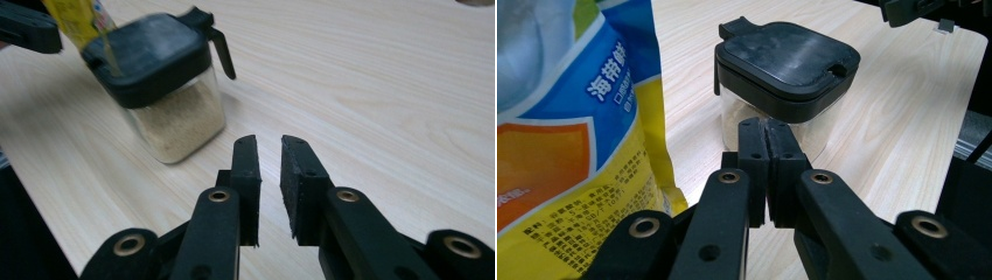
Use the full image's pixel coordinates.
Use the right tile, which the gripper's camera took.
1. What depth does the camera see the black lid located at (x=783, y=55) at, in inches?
About 6in
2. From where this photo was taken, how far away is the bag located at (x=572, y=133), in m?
About 0.07m
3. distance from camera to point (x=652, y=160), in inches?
About 5in
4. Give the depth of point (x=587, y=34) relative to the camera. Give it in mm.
About 63mm
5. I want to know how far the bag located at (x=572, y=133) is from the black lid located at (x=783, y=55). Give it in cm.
About 12cm
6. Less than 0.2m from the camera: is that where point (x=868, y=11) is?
No
